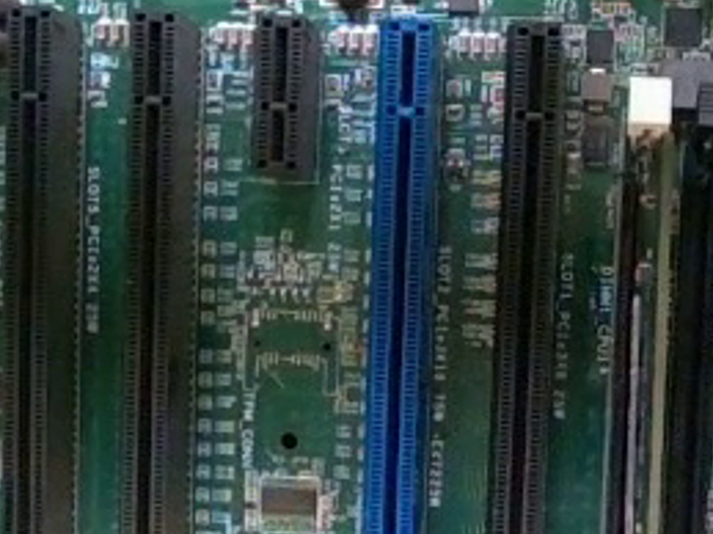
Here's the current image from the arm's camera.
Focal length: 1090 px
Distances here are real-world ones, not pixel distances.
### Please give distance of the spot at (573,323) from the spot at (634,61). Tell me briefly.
~4.4 cm

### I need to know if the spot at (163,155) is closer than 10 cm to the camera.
No.

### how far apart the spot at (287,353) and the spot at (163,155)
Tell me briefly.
It comes to 3.8 cm.

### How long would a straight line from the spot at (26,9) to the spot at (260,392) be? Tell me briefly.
Roughly 7.1 cm in a straight line.

